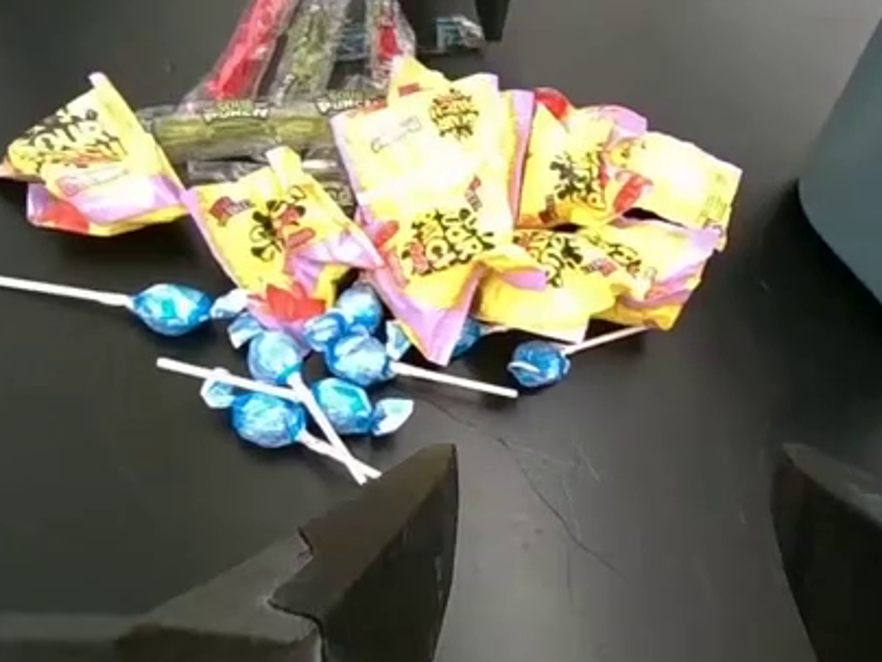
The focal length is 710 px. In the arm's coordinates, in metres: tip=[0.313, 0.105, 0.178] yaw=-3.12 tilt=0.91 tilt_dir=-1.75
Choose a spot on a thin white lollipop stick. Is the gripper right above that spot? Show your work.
Thin white lollipop stick: at (632, 331)
Spot straight below the gripper: (454, 640)
Error right in the image ≈ 0.075 m
Error up in the image ≈ 0.141 m
Image right, in the arm's axes = (cos(yaw), sin(yaw)) = (cos(-3.12), sin(-3.12)) = (-1.000, -0.022)
Image up, in the arm's axes = (-sin(yaw), cos(yaw)) = (0.022, -1.000)
Move = error right · image right + error up · image up = 0.075 · (-1.000, -0.022) + 0.141 · (0.022, -1.000) = (-0.072, -0.143) m
Goal = tip + move = (0.313, 0.105) + (-0.072, -0.143) = (0.241, -0.038) m
Length of the move = √((-0.072)² + (-0.143)²) = 0.160 m
Lined up (within 0.02 m)? 0.160 ≥ 0.02, so no
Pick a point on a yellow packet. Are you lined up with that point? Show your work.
Yellow packet: at (695, 180)
Spot straight below the gripper: (454, 640)
Error right in the image ≈ 0.111 m
Error up in the image ≈ 0.234 m
Image right, in the arm's axes = (cos(yaw), sin(yaw)) = (cos(-3.12), sin(-3.12)) = (-1.000, -0.022)
Image up, in the arm's axes = (-sin(yaw), cos(yaw)) = (0.022, -1.000)
Move = error right · image right + error up · image up = 0.111 · (-1.000, -0.022) + 0.234 · (0.022, -1.000) = (-0.106, -0.236) m
Goal = tip + move = (0.313, 0.105) + (-0.106, -0.236) = (0.207, -0.131) m
Length of the move = √((-0.106)² + (-0.236)²) = 0.259 m
Lined up (within 0.02 m)? 0.259 ≥ 0.02, so no
